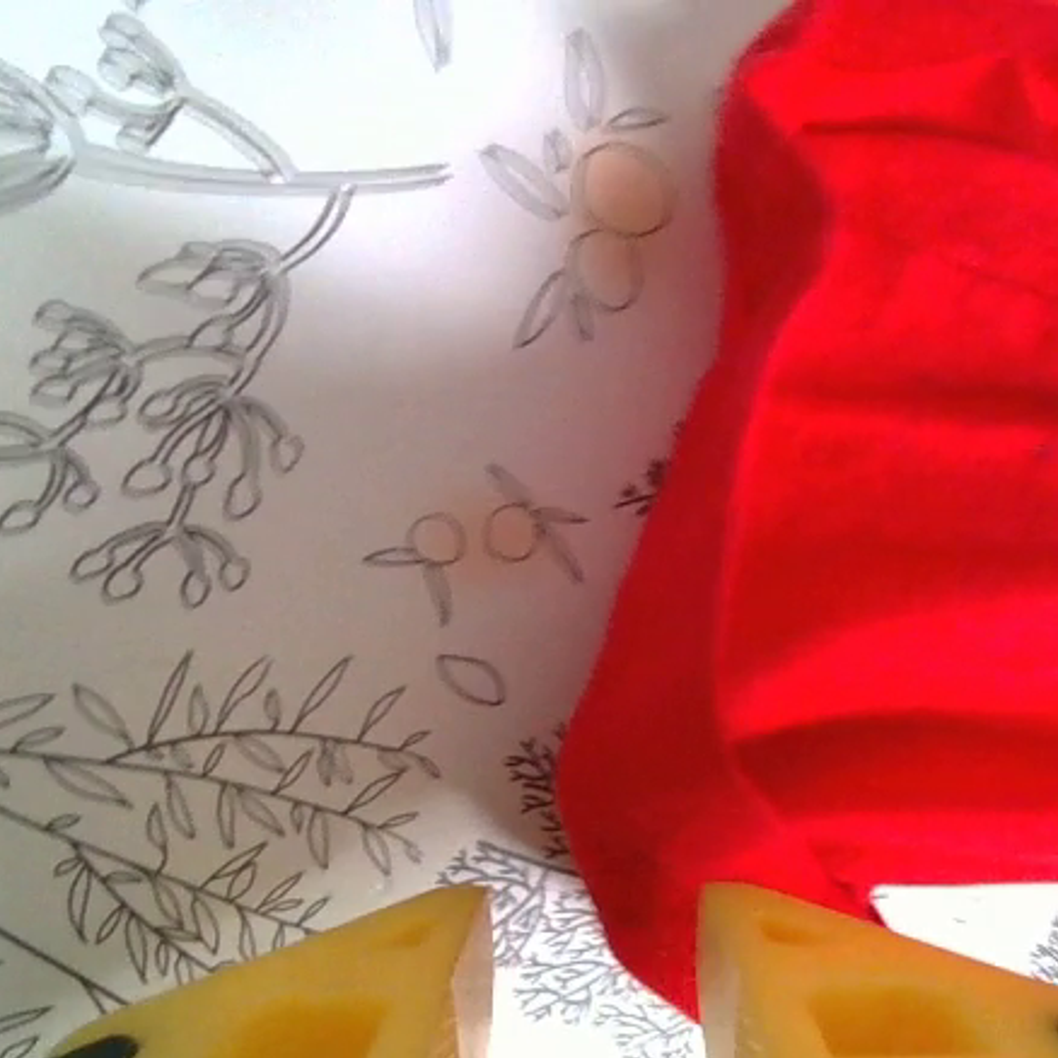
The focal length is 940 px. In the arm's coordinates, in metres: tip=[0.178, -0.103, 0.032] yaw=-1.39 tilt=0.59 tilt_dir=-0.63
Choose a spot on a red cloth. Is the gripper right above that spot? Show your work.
Red cloth: pixel (981, 609)
Where the gripper would land: (515, 857)
Offset right in the picture ≈ 0.059 m
Offset up in the picture ≈ 0.028 m
Picture right, in the arm's axes = (cos(yaw), sin(yaw)) = (cos(-1.39), sin(-1.39)) = (0.180, -0.984)
Picture up, in the arm's axes = (-sin(yaw), cos(yaw)) = (0.984, 0.180)
Move = offset right · picture right + offset up · picture up = 0.059 · (0.180, -0.984) + 0.028 · (0.984, 0.180) = (0.038, -0.053) m
Goal = tip + move = (0.178, -0.103) + (0.038, -0.053) = (0.216, -0.156) m
Length of the move = √(0.038² + (-0.053)²) = 0.065 m
Lined up (within 0.02 m)? 0.065 ≥ 0.02, so no
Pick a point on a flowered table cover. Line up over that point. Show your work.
Flowered table cover: pixel (257, 339)
Where the gripper would land: (515, 857)
Offset right in the picture ≈ -0.029 m
Offset up in the picture ≈ 0.060 m
Picture right, in the arm's axes = (cos(yaw), sin(yaw)) = (cos(-1.39), sin(-1.39)) = (0.180, -0.984)
Picture up, in the arm's axes = (-sin(yaw), cos(yaw)) = (0.984, 0.180)
Move = offset right · picture right + offset up · picture up = -0.029 · (0.180, -0.984) + 0.060 · (0.984, 0.180) = (0.054, 0.039) m
Goal = tip + move = (0.178, -0.103) + (0.054, 0.039) = (0.232, -0.064) m
Length of the move = √(0.054² + 0.039²) = 0.067 m
Lined up to begin with (within 0.02 m)? 0.067 ≥ 0.02, so no
